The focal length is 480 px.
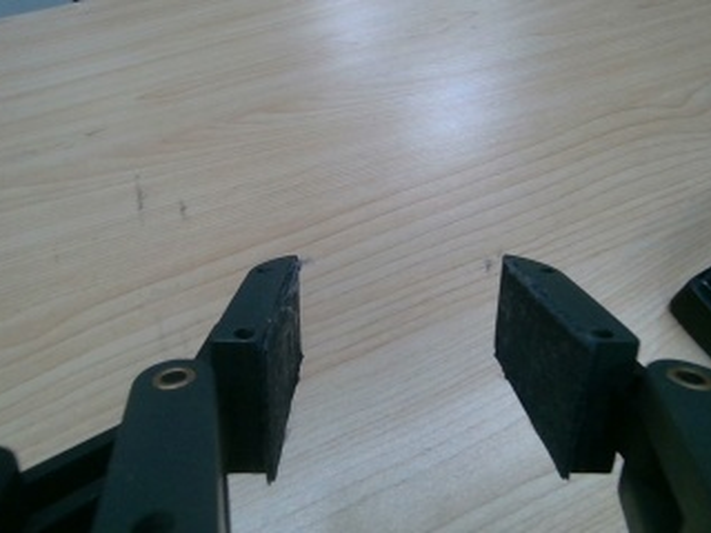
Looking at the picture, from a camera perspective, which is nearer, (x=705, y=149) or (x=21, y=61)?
(x=705, y=149)

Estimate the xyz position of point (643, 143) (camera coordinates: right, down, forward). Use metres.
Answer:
(0.156, -0.067, 0.262)

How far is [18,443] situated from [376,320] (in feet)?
0.46

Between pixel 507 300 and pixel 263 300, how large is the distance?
0.05 m

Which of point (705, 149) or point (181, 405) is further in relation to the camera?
point (705, 149)

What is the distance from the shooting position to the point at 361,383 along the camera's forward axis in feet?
0.60

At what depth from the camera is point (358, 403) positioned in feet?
0.58

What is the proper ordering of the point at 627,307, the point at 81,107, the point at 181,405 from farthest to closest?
1. the point at 81,107
2. the point at 627,307
3. the point at 181,405

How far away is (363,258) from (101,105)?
21.4 cm

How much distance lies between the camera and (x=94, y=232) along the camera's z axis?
237 millimetres

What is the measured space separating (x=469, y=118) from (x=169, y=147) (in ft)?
0.57

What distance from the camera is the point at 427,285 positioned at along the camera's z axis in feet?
0.69

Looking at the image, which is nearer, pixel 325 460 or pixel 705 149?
pixel 325 460

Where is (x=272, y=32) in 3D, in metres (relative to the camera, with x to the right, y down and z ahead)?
(-0.062, -0.175, 0.356)

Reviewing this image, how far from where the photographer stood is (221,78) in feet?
1.04

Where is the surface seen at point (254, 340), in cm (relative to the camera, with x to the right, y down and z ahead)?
(-1.5, 1.1, 7.3)

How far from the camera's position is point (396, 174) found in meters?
0.25

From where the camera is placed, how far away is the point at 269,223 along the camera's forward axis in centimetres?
23.6

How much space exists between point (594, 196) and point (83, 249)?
0.25m

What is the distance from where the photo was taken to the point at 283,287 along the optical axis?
92 mm

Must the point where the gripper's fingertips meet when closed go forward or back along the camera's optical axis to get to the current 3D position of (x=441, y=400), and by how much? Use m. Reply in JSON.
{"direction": "forward", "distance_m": 0.065}

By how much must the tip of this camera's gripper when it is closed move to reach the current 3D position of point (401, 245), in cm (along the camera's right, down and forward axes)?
(1.2, -1.6, 11.1)

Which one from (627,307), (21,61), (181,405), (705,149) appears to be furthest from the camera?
(21,61)

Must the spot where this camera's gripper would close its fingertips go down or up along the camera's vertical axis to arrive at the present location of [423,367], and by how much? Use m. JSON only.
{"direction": "down", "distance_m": 0.033}

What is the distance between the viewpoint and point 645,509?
0.07 m

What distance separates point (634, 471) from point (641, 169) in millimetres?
224

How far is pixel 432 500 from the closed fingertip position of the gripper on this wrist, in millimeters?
84
